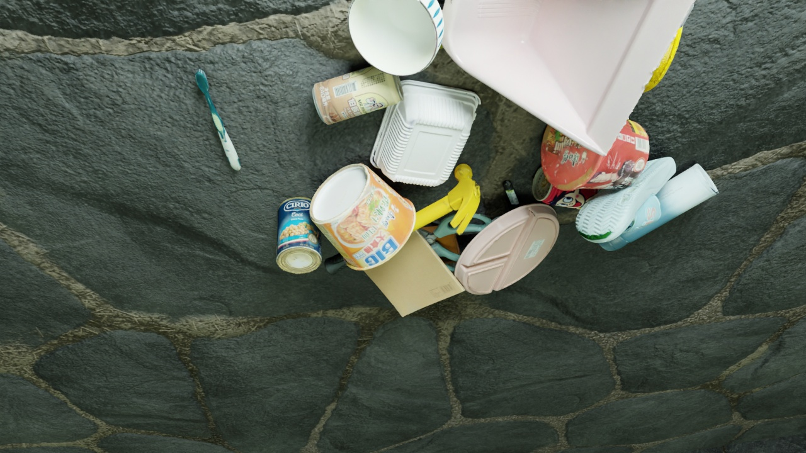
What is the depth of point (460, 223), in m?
0.950
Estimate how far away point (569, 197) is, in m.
0.950
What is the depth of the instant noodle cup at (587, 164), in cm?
88.2
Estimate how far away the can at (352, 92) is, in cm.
79.2
